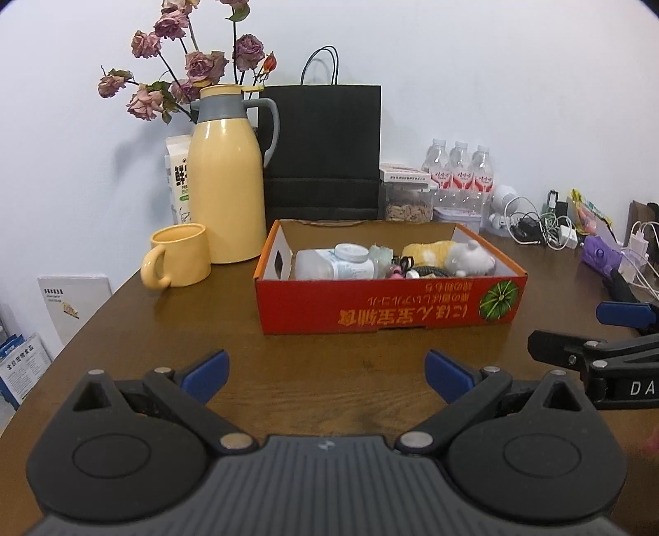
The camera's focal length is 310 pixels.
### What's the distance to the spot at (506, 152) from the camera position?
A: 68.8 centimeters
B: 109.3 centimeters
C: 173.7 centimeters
A

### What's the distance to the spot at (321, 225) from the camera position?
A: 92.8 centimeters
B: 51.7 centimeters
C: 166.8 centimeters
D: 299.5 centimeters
B

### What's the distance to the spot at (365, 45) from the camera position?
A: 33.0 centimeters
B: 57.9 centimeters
B

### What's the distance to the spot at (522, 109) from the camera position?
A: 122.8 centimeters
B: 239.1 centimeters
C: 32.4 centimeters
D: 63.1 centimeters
D

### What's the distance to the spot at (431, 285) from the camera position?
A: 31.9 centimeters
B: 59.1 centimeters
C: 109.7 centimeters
A

